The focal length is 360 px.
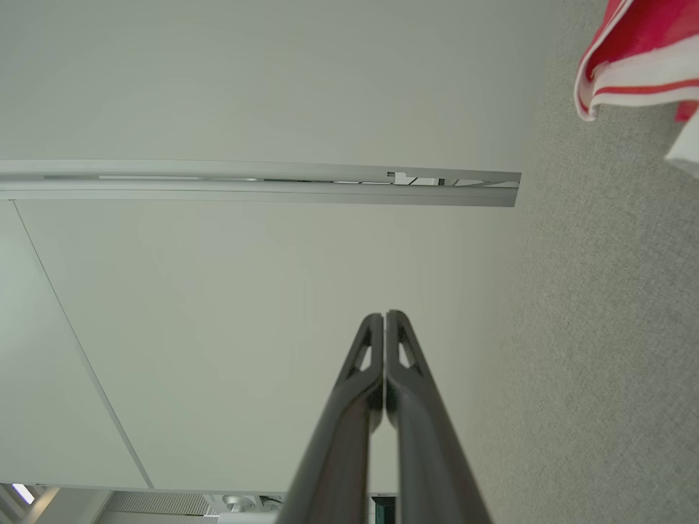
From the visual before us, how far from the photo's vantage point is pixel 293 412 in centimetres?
89.9

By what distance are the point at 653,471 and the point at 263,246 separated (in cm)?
68.9

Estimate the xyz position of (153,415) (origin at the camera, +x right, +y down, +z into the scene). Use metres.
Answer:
(-0.505, 0.396, 0.938)

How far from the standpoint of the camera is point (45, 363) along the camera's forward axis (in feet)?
2.962

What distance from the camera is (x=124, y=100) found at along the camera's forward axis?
0.671 meters

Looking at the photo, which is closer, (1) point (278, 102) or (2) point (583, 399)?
(2) point (583, 399)

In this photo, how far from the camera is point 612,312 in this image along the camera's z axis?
0.607ft

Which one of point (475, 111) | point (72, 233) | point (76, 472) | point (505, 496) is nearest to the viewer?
point (505, 496)

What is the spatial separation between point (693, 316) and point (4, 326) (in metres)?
1.205

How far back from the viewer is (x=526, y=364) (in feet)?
0.961

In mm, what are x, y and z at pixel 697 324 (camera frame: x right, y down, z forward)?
(145, 25, 133)

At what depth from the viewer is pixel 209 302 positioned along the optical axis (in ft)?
2.638

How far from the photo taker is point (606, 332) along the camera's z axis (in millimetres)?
188

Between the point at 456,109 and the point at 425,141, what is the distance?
0.235ft

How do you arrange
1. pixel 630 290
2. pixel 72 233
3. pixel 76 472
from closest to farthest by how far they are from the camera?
pixel 630 290, pixel 72 233, pixel 76 472

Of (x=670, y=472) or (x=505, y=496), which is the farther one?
(x=505, y=496)

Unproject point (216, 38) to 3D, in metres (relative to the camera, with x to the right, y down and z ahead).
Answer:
(-0.211, -0.357, 0.618)

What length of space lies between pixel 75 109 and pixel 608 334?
0.859 meters

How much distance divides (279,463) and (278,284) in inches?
21.55

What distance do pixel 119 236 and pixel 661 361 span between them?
2.851ft

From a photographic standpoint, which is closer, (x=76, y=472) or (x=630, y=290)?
(x=630, y=290)

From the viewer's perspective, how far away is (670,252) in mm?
150

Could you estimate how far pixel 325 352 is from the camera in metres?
0.825
